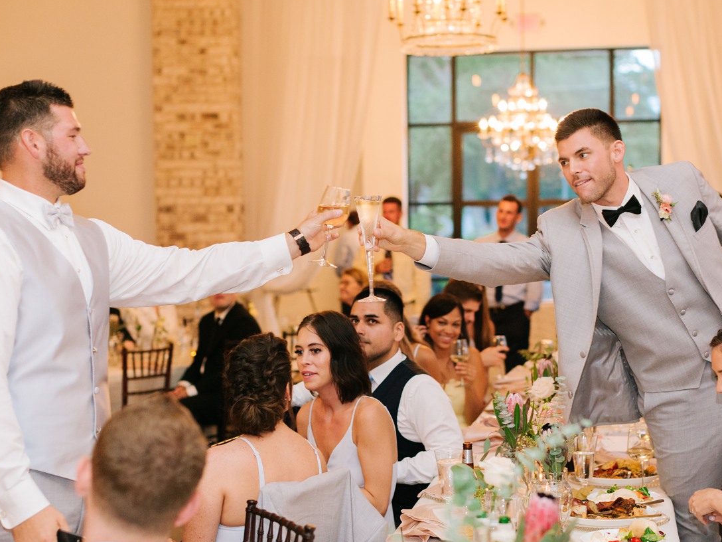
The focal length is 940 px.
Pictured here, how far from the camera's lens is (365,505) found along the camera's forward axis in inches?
102

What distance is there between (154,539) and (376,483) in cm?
145

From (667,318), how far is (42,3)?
6.73 meters

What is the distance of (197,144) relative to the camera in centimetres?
820

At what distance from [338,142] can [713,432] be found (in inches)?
224

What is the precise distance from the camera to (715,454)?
3.11 meters

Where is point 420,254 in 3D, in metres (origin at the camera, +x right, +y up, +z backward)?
(0.19, 0.05, -3.04)

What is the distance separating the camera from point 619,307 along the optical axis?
124 inches

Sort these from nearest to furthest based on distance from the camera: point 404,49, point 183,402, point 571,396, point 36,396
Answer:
point 36,396, point 571,396, point 183,402, point 404,49

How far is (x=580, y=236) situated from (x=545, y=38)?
926cm

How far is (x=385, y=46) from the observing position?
12035 millimetres

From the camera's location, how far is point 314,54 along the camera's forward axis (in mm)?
8326

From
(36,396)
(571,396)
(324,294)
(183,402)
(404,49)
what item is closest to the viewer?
(36,396)

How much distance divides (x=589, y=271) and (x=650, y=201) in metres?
0.33

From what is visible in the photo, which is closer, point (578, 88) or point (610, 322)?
point (610, 322)

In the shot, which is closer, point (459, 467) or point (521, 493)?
point (459, 467)

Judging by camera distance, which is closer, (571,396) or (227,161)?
(571,396)

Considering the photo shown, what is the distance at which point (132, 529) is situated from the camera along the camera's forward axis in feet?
5.22

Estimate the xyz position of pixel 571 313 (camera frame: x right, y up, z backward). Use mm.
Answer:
(708, -144, -3139)

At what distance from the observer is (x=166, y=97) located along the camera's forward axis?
8194 millimetres

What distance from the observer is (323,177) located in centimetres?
836

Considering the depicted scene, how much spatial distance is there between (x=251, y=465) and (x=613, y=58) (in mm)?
10434

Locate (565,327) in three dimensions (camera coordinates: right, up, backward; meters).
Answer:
(0.69, -0.19, -3.15)
